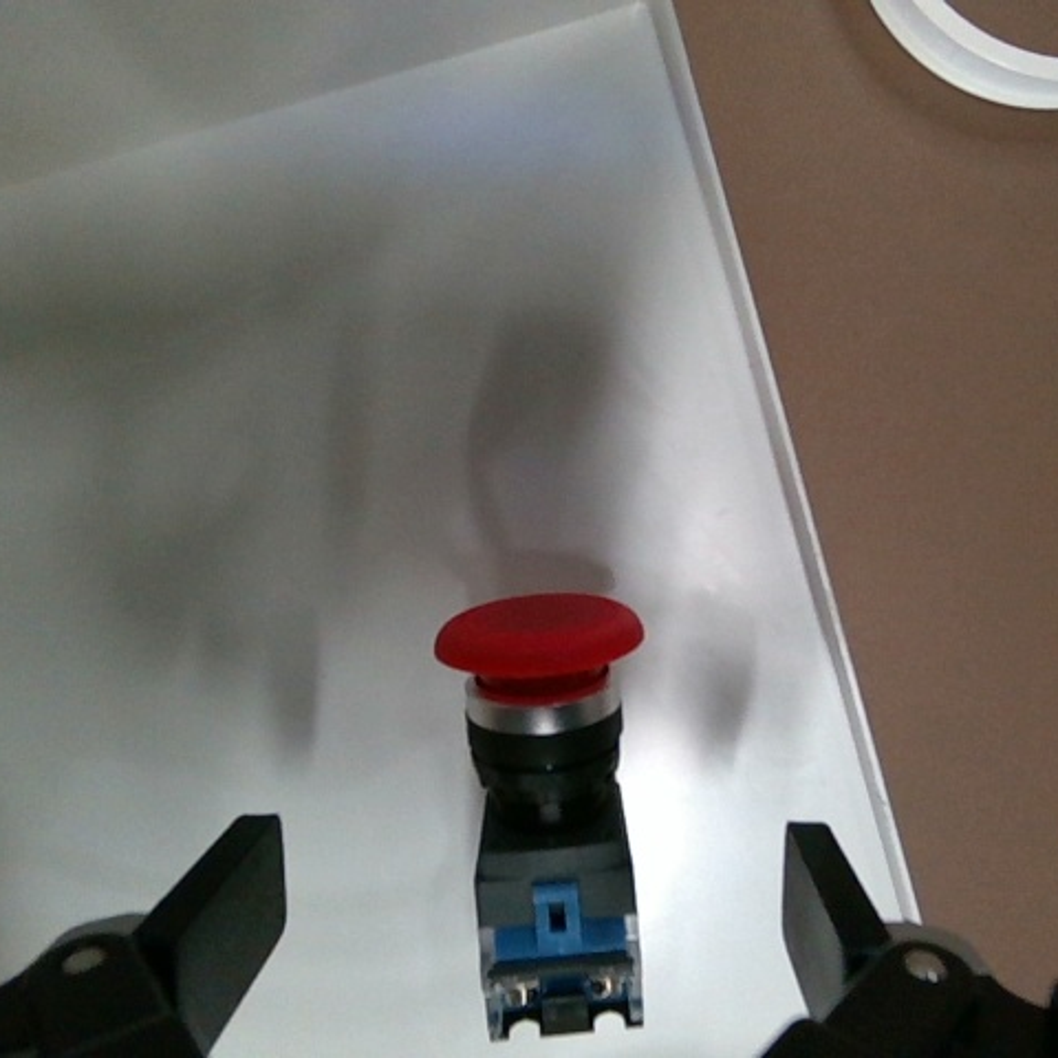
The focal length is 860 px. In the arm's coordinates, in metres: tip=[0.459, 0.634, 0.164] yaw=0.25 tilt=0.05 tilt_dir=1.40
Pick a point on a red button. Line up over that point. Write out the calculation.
Red button: at (532, 649)
Where the gripper would land: (542, 842)
Gap right in the image ≈ 0.000 m
Gap up in the image ≈ 0.039 m
Image right, in the arm's axes = (cos(yaw), sin(yaw)) = (cos(0.25), sin(0.25)) = (0.969, 0.247)
Image up, in the arm's axes = (-sin(yaw), cos(yaw)) = (-0.247, 0.969)
Move = gap right · image right + gap up · image up = 0.000 · (0.969, 0.247) + 0.039 · (-0.247, 0.969) = (-0.010, 0.038) m
New position = tip + move = (0.459, 0.634) + (-0.010, 0.038) = (0.449, 0.672) m
Distance to move = √((-0.010)² + 0.038²) = 0.039 m
Lined up before moving (within 0.02 m)? 0.039 ≥ 0.02, so no
